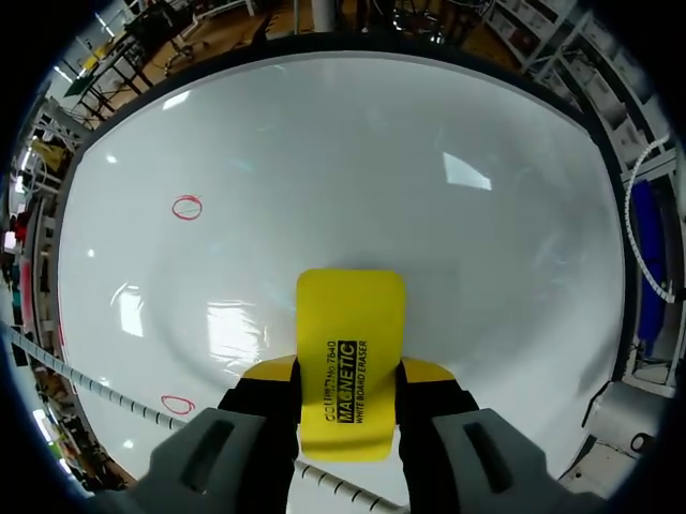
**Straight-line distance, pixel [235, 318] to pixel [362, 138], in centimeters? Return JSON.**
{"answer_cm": 14.0}

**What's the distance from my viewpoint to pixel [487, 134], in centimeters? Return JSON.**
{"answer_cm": 13.5}

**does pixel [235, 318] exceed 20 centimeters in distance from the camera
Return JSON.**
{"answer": false}

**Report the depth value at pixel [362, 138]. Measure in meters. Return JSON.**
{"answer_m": 0.133}

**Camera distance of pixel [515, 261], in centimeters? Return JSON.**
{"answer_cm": 12.6}

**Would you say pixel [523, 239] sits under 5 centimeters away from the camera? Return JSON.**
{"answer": false}

